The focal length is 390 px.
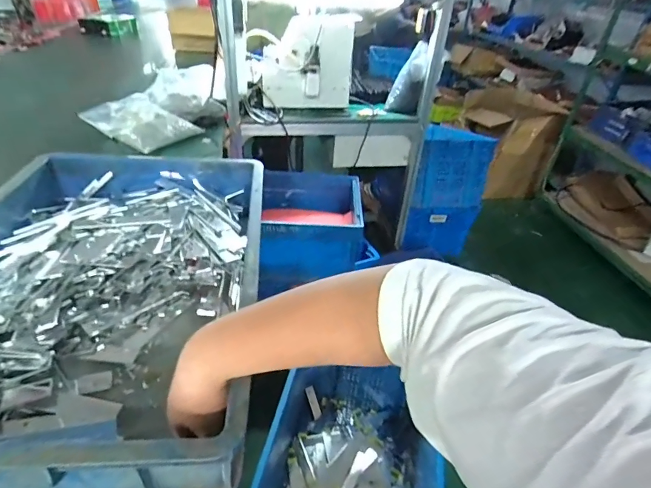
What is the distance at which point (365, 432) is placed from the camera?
4.020 feet

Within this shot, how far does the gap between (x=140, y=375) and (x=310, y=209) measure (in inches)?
43.22

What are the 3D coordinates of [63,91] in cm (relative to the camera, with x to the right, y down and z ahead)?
(-130.1, -75.9, 193.6)

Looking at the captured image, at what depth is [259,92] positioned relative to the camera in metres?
1.457

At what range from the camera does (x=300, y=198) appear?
1546 mm

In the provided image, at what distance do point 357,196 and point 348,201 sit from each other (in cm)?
10.7

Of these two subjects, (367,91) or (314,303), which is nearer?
(314,303)

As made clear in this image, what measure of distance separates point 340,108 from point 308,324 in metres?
1.300

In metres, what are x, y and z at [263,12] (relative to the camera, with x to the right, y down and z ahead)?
(-0.277, -1.045, 1.758)

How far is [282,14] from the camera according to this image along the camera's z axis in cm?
173.6

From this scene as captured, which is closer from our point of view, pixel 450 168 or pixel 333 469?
pixel 333 469

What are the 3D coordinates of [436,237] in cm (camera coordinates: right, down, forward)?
(55.0, -3.1, 192.9)

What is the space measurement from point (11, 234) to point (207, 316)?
345mm

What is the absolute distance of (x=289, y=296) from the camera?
0.395 m

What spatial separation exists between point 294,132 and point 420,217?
0.719 meters

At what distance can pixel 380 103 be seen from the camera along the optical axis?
1679 mm

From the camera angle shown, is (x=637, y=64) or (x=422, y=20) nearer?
(x=422, y=20)

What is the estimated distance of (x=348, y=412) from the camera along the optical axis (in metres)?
1.291

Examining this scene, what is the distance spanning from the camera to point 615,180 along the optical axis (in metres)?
2.387

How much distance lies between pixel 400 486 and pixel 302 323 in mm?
981

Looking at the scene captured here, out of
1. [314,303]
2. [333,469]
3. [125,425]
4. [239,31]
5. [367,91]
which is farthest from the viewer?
[367,91]

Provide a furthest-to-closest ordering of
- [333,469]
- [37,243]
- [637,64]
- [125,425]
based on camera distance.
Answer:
[637,64] → [333,469] → [37,243] → [125,425]

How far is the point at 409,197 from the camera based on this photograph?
5.942 feet
